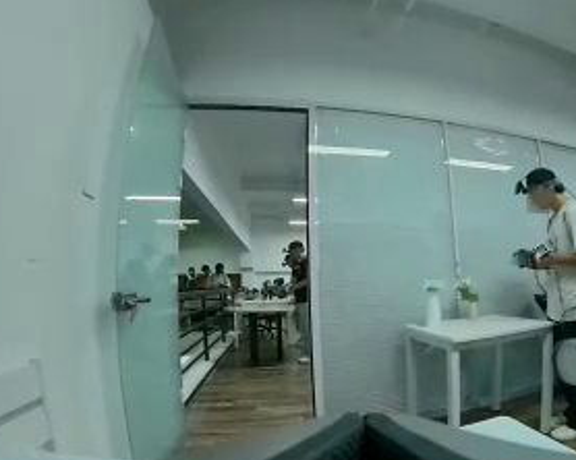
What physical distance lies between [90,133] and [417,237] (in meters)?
1.987

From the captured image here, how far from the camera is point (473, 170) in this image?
2225 millimetres

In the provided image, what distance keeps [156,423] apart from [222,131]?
218.3cm

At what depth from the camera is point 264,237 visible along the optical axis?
13.292 ft

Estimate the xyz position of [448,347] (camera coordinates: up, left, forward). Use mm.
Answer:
(-589, -785, 1349)

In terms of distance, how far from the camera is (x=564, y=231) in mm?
1367

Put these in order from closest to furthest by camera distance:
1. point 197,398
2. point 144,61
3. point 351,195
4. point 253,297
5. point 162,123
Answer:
point 144,61, point 162,123, point 351,195, point 197,398, point 253,297

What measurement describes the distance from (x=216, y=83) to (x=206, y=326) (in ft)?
9.353

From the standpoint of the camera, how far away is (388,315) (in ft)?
6.562

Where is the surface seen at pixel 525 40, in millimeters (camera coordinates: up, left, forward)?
(2150, -2395, 2487)

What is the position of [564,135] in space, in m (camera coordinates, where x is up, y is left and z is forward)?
(1.071, -2.768, 2.381)

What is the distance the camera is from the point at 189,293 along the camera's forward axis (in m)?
3.926

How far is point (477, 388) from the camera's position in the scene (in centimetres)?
187.5

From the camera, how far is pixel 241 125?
2605 millimetres

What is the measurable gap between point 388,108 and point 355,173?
0.615 meters

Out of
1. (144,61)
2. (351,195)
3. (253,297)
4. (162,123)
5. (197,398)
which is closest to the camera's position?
(144,61)

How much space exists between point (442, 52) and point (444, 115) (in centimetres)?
68.1

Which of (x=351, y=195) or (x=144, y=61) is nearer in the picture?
(x=144, y=61)

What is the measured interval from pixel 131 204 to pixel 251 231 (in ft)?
8.822

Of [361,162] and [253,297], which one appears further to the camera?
[253,297]

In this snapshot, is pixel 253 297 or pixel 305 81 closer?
pixel 305 81

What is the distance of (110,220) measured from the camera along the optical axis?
4.387ft

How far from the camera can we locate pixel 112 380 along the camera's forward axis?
1.220 metres
